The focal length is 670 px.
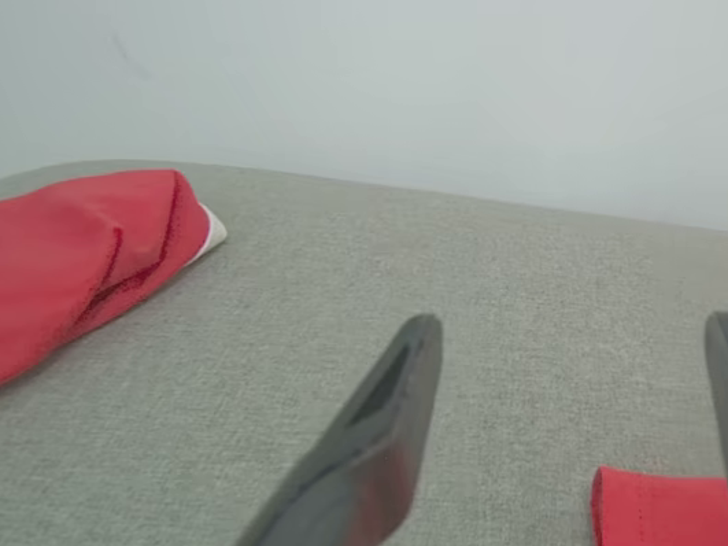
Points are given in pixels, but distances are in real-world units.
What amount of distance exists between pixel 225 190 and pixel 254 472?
0.786 ft

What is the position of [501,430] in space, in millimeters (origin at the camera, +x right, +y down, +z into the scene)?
(50, 59, 243)

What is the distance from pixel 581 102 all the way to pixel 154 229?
1.181 ft

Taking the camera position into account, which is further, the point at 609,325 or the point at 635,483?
the point at 609,325

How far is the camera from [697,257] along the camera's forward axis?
1.169 ft

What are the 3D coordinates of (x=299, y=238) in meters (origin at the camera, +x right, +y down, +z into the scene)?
(-0.031, -0.018, 0.374)

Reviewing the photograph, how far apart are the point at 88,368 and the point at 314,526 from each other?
0.778 ft

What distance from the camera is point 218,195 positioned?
1.420 feet

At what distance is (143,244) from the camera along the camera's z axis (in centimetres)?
32.1

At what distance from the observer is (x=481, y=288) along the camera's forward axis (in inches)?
12.77

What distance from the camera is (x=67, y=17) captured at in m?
0.602

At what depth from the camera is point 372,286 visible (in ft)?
1.079

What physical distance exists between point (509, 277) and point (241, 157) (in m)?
0.351

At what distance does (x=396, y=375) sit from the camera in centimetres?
9.1

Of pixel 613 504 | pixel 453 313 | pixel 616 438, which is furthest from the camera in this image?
pixel 453 313

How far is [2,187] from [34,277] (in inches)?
8.55

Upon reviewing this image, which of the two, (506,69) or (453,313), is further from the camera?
(506,69)

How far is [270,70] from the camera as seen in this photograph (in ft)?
1.916

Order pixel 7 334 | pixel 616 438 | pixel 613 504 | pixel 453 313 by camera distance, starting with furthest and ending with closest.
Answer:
pixel 453 313, pixel 7 334, pixel 616 438, pixel 613 504

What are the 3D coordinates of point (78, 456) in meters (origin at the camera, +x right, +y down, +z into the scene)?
(-0.093, 0.062, 0.250)

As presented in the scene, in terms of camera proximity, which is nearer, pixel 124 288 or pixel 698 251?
pixel 124 288

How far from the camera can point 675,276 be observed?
33.7 centimetres

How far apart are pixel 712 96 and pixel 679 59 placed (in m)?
0.043
